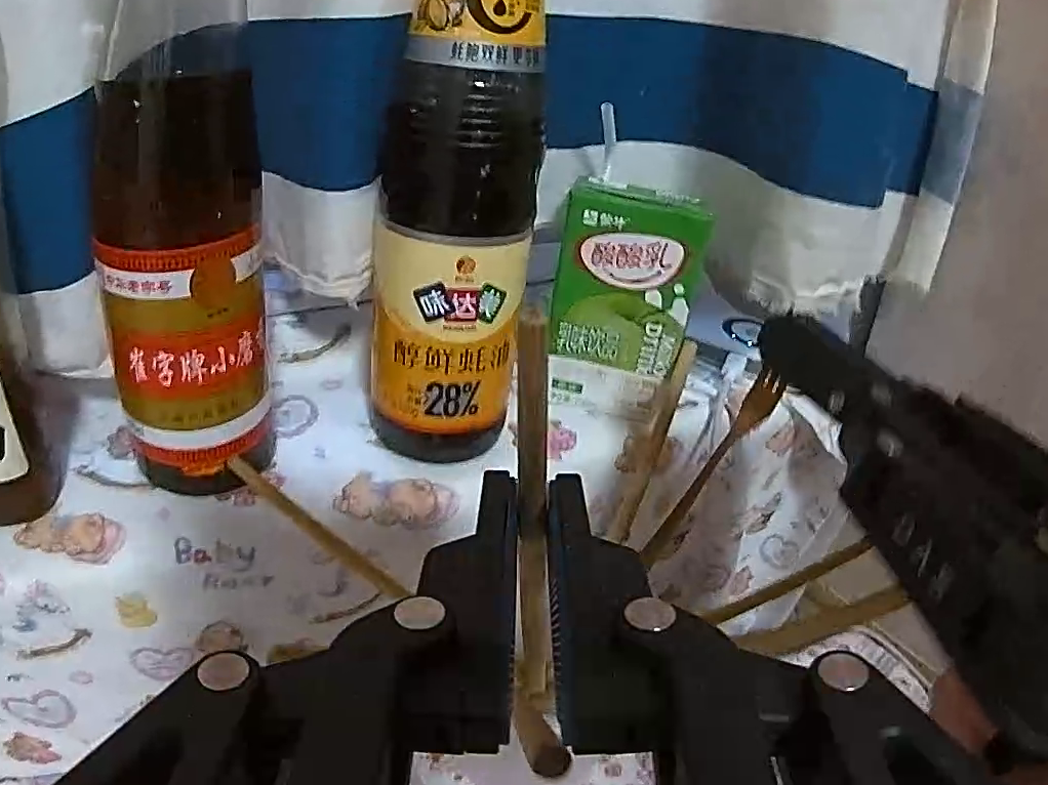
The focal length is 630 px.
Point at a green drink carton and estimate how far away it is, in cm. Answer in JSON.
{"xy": [631, 248], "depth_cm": 27.5}
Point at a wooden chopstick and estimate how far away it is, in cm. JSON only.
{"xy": [244, 469], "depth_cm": 20.8}
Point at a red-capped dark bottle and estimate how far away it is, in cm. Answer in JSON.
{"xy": [175, 151], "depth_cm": 16.7}
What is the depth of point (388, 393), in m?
0.248
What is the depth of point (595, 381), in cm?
30.3
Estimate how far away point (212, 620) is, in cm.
20.6
